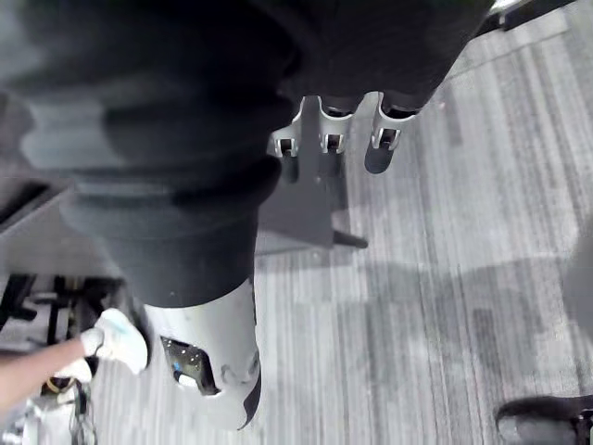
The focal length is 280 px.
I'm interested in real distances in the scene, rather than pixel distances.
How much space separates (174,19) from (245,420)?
3.92 inches

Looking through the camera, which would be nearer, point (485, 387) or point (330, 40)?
point (330, 40)

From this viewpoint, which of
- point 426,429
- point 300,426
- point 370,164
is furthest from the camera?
point 300,426

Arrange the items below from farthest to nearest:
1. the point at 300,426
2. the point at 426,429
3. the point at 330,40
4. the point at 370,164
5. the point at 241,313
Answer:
the point at 300,426 > the point at 426,429 > the point at 370,164 > the point at 241,313 > the point at 330,40

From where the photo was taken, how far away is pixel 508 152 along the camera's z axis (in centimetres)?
60.0

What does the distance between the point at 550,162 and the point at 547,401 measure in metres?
0.457

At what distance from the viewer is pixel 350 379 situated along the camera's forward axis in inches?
27.23

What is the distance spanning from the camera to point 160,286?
61 millimetres

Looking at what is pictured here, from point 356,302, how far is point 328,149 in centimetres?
61.8

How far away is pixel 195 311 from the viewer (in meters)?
0.064

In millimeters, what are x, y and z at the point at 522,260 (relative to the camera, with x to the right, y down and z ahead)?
(466, 53, 555)

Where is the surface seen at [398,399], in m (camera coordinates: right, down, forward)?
(0.248, 0.372, 0.626)

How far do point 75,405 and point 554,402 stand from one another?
5.727ft

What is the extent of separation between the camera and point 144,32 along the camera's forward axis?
0.115 feet

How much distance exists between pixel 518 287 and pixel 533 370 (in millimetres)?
153

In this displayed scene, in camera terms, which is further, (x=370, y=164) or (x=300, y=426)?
(x=300, y=426)

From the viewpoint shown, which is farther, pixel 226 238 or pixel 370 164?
pixel 370 164

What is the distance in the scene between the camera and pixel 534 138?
579 millimetres

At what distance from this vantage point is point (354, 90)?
0.217 feet

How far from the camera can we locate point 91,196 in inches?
2.08

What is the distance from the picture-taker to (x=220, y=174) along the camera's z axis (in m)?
0.054

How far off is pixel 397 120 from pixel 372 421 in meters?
0.733

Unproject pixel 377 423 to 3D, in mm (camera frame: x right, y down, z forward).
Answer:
(204, 436, 640)
